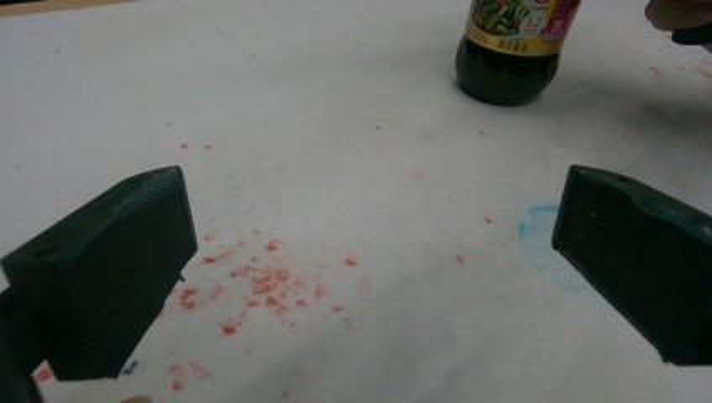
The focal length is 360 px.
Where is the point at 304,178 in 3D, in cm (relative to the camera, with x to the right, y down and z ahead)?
(-2.6, -1.2, 17.8)

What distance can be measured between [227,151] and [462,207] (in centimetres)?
12.2

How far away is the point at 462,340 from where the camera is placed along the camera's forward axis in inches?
4.94

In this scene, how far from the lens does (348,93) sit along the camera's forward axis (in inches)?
9.55

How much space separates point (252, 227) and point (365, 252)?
0.049 meters

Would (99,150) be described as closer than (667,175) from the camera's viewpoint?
Yes

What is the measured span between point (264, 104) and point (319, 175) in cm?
7.5

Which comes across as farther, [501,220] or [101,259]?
[501,220]

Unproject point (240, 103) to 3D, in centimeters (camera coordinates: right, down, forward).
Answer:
(-7.1, -6.2, 22.2)

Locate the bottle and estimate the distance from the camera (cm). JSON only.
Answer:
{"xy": [514, 41], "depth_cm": 21.6}

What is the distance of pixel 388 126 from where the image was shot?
21.6cm

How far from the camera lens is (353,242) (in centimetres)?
15.2

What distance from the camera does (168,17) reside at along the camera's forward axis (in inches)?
12.39

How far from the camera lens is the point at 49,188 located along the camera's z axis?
0.159 m

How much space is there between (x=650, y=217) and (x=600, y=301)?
0.097 meters

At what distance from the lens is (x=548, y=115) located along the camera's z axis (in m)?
0.242

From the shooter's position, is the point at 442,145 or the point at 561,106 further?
the point at 561,106

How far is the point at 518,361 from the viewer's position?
0.121m
